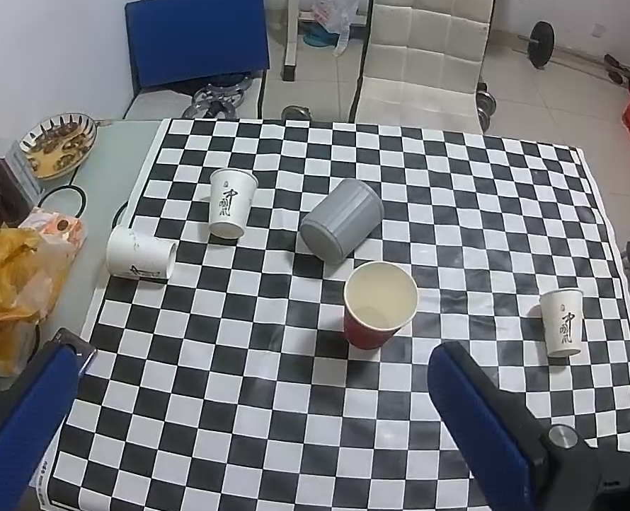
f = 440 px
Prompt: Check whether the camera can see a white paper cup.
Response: Yes

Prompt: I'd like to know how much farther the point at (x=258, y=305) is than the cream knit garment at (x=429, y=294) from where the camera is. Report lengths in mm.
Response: I don't see any cream knit garment in this image.

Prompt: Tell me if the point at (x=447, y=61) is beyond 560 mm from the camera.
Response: Yes

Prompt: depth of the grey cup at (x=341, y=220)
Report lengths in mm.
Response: It's about 584 mm away.

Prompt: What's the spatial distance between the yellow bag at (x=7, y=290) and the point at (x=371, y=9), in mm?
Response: I'd say 1232 mm.

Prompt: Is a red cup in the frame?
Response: Yes

